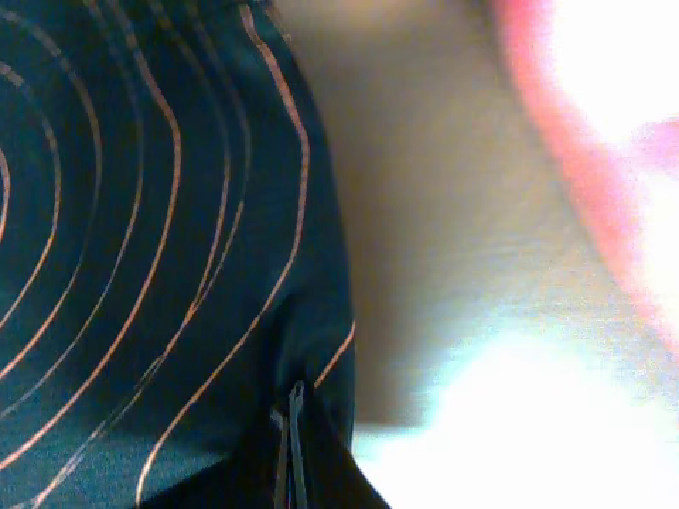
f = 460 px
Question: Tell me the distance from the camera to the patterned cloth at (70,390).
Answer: ~110 millimeters

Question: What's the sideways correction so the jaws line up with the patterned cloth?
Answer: left: 52 millimeters

